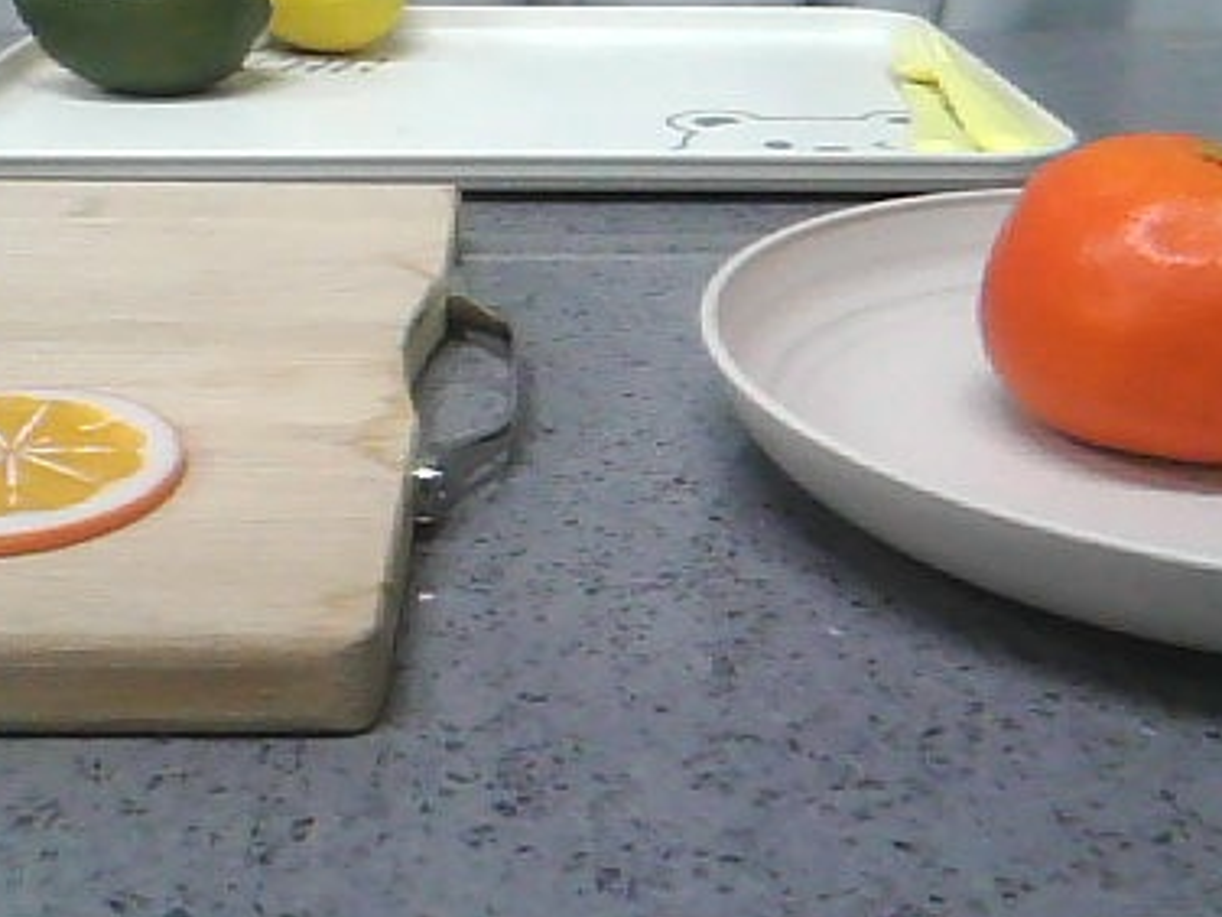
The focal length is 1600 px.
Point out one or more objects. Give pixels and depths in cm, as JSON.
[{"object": "orange mandarin", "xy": [1155, 294], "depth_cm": 28.0}, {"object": "green lime", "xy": [134, 8], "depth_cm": 57.2}]
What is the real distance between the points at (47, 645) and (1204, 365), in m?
0.198
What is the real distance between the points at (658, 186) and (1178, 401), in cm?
22.5
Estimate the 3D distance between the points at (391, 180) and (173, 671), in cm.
28.1
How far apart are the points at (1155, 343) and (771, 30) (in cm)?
46.7
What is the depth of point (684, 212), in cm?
48.6
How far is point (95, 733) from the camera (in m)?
0.231
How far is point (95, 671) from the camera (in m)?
0.227
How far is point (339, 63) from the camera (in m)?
0.666
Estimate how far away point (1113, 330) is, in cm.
28.2
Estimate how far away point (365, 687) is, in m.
0.228
